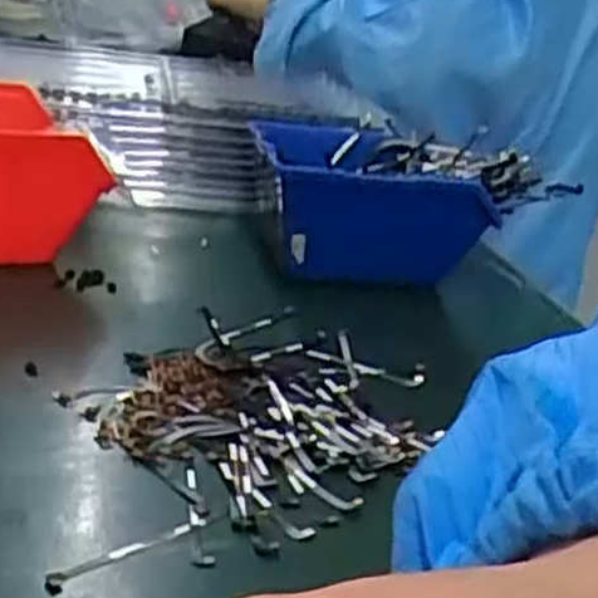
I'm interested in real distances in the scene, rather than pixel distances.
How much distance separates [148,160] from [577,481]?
16.85 inches

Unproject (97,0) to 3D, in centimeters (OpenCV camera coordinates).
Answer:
(-21.7, -32.3, 108.8)

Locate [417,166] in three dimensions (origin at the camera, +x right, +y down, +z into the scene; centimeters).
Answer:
(6.9, -7.7, 57.0)

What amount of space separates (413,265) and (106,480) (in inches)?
9.33

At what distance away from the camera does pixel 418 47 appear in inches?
29.74

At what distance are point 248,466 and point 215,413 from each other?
0.036m

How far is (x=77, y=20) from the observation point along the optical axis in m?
1.115

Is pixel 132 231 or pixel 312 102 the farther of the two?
pixel 312 102

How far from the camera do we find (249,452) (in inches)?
13.05

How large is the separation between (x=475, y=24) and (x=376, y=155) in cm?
25.3

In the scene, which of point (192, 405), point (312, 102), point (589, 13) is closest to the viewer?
point (192, 405)

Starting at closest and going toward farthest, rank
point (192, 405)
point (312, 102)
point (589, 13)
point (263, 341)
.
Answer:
point (192, 405), point (263, 341), point (312, 102), point (589, 13)

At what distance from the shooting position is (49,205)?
1.521ft

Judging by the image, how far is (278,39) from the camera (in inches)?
33.06

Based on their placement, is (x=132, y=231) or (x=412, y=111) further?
(x=412, y=111)

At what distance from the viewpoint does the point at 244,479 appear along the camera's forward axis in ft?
1.024

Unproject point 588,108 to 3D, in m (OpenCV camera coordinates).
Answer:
(0.277, -0.182, 0.927)

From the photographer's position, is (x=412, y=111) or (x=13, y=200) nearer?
(x=13, y=200)

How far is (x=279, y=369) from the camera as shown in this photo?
0.398 metres

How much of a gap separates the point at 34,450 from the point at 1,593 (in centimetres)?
7.4

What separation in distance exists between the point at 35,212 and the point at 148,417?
0.513ft

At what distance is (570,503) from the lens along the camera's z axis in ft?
0.569

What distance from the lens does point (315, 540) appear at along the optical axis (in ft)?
0.940
